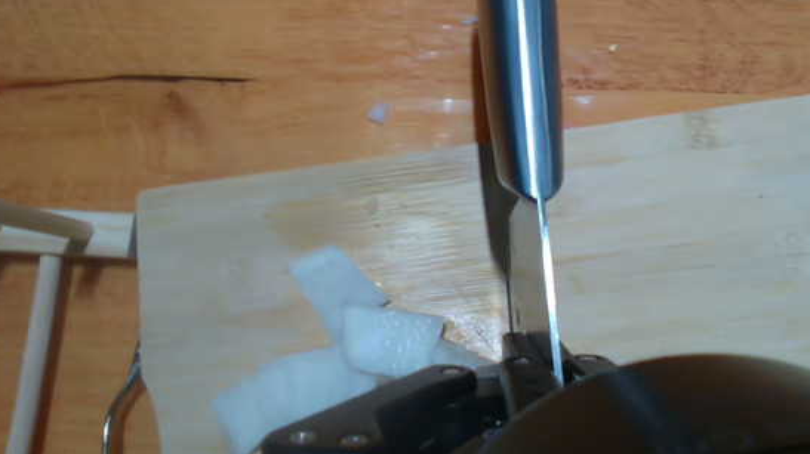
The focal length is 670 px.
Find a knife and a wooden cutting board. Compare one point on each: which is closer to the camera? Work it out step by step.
Knife: at (533, 126), depth ≈ 17.7 cm
Wooden cutting board: at (714, 207), depth ≈ 26.7 cm
Depths: 17.7 < 26.7
Answer: knife
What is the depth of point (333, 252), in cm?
27.5
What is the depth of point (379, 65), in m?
0.312
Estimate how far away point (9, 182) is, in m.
0.316
